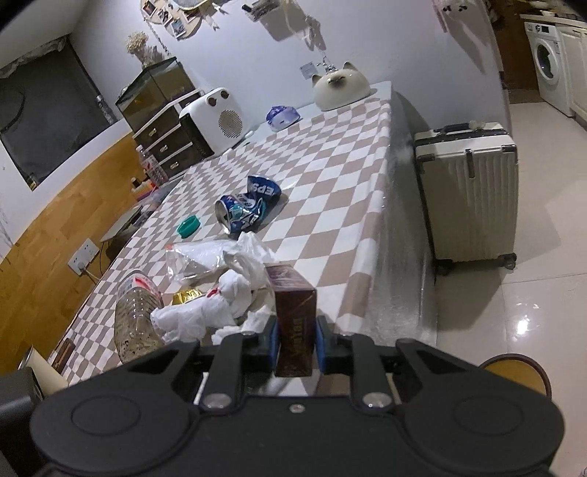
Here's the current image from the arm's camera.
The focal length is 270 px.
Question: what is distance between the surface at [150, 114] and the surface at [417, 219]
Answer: Roughly 110.3 cm.

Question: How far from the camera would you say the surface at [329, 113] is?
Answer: Roughly 63.9 cm.

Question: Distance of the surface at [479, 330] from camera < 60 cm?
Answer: No.

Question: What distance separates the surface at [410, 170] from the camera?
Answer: Roughly 62.4 cm.

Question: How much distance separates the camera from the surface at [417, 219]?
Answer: Roughly 63.2 cm.

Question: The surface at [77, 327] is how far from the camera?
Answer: Roughly 50.2 cm.

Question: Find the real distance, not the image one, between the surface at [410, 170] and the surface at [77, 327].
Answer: Roughly 93.4 cm.

